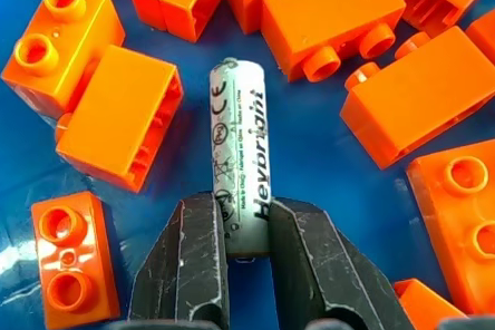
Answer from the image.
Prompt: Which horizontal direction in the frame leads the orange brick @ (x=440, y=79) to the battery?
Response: Left

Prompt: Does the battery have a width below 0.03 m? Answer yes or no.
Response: Yes

